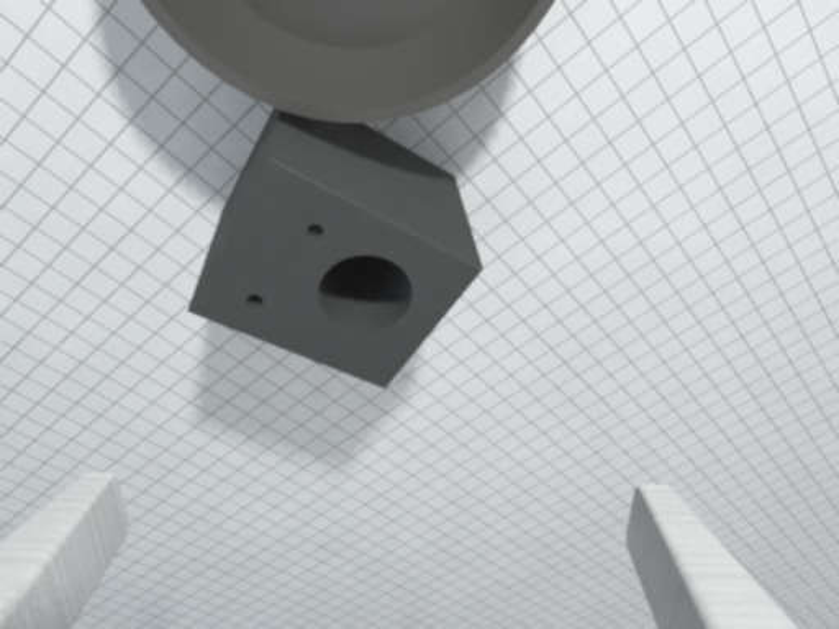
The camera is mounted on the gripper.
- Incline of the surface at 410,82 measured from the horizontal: 83°
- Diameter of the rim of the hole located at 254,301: 0.5 cm
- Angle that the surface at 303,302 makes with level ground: 0°
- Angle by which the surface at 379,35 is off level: 0°
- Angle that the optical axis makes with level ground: 52°
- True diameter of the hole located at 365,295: 3.0 cm
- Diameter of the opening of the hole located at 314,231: 0.5 cm
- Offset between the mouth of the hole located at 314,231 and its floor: 0.4 cm
